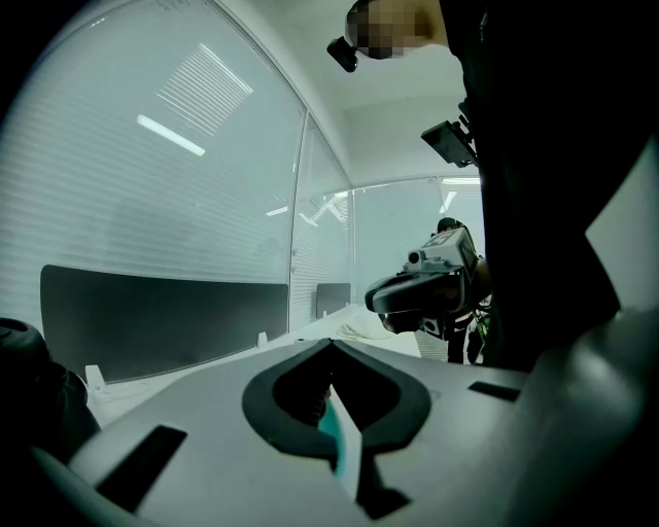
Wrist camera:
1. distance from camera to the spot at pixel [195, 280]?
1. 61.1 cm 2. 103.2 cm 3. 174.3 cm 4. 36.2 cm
4.
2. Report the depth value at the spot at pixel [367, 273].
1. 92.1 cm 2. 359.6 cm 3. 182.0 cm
3.
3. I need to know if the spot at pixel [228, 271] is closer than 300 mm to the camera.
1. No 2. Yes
1.
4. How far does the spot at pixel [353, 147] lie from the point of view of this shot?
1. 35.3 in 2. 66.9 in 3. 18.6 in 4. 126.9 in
2.
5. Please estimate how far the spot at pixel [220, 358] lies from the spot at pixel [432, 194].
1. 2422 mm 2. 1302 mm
1.
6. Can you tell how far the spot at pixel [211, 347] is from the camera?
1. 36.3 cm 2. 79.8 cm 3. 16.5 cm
1.
